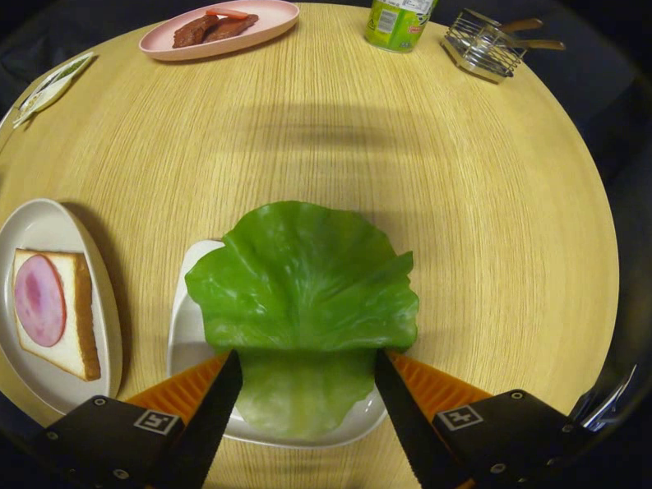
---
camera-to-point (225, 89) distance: 19.8 cm
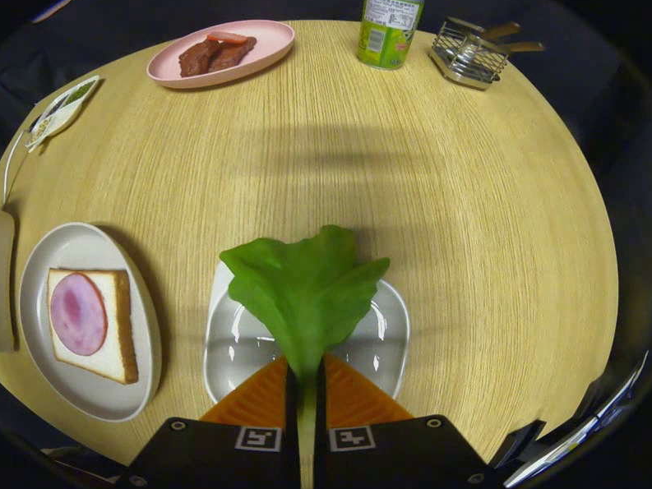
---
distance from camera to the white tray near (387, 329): 18.5 cm
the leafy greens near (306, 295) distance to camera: 15.8 cm
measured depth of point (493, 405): 17.2 cm
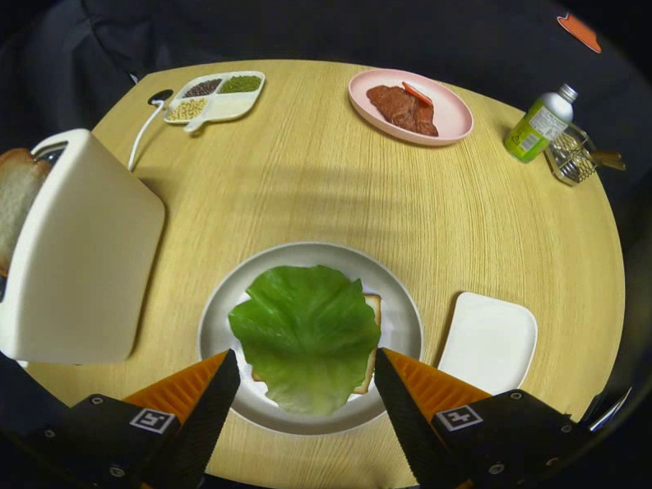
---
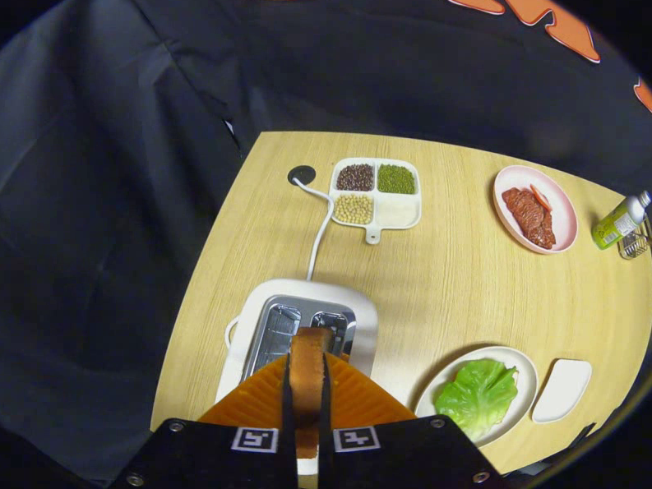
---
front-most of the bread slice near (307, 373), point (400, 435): point (400, 435)
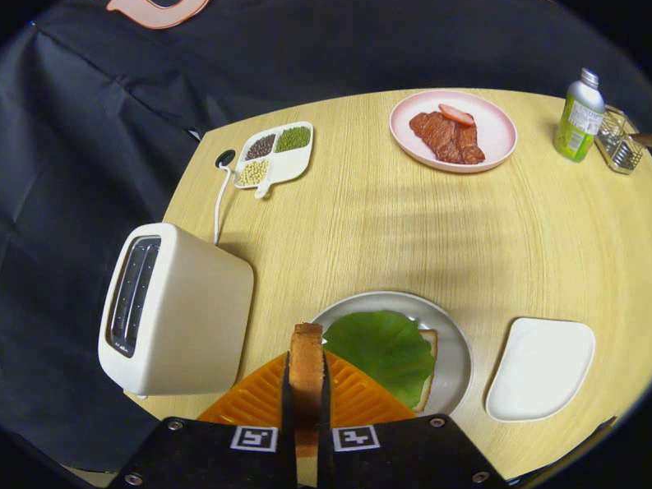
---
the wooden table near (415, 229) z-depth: 33.2 cm
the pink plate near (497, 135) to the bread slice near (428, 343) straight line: 37.0 cm
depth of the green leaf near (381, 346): 25.6 cm
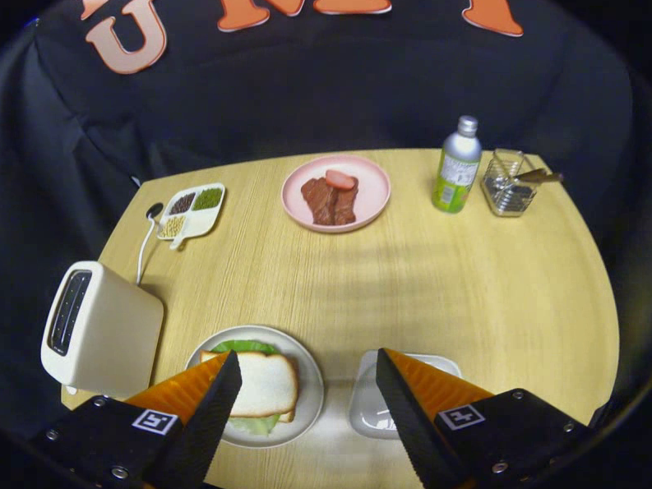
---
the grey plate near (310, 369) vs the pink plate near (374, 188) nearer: the grey plate
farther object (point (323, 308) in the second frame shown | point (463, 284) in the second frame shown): point (463, 284) in the second frame shown
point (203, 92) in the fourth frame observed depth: 61.2 cm
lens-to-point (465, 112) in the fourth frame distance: 49.4 cm
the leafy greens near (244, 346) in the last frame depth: 33.0 cm
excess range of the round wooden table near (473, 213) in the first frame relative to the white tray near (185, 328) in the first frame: 4.2 cm
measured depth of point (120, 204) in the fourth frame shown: 59.2 cm
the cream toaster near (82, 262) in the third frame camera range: 14.2 cm
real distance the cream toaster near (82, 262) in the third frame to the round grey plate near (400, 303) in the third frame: 27.8 cm
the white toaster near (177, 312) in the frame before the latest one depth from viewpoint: 22.9 cm
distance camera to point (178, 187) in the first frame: 17.3 cm
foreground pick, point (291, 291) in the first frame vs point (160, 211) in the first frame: point (291, 291) in the first frame
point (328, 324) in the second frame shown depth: 15.3 cm
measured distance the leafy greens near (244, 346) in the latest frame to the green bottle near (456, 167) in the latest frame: 41.6 cm
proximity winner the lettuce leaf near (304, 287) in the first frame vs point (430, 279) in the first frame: the lettuce leaf near (304, 287) in the first frame
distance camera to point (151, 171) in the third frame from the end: 65.4 cm
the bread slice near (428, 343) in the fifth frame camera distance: 24.8 cm
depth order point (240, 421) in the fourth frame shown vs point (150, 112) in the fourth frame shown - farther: point (150, 112) in the fourth frame shown
